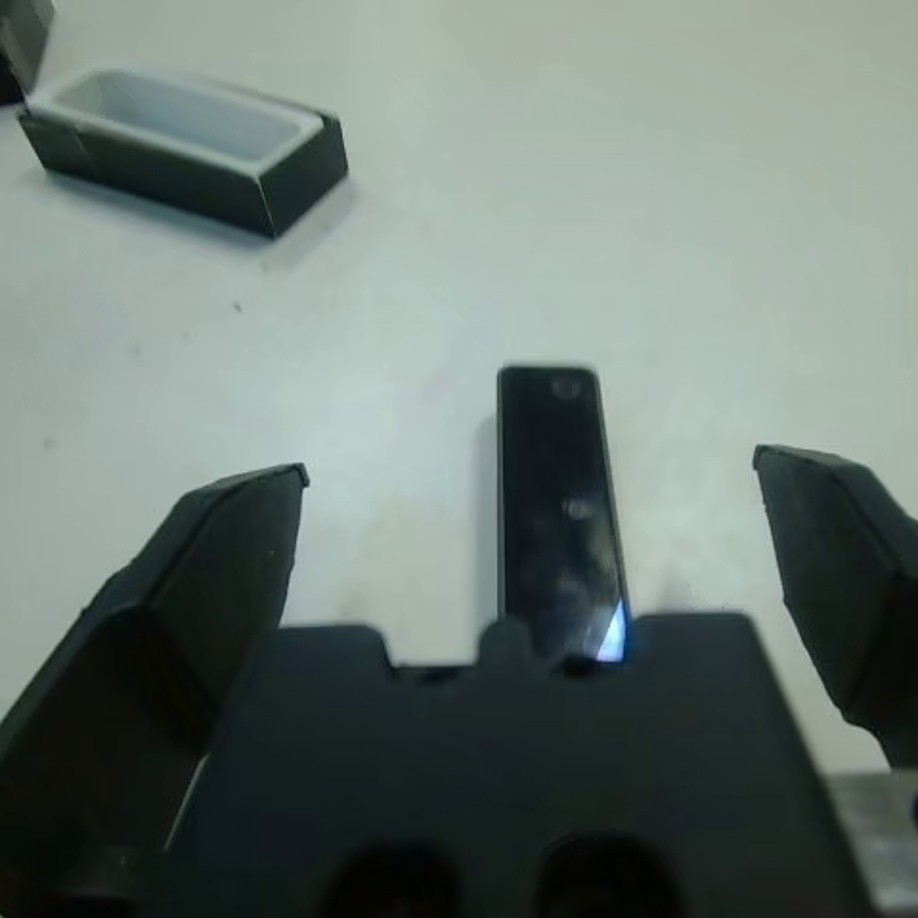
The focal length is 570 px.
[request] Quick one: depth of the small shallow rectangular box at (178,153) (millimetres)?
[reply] About 180 millimetres.
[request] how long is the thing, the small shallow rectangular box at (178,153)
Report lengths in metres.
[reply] About 0.108 metres.
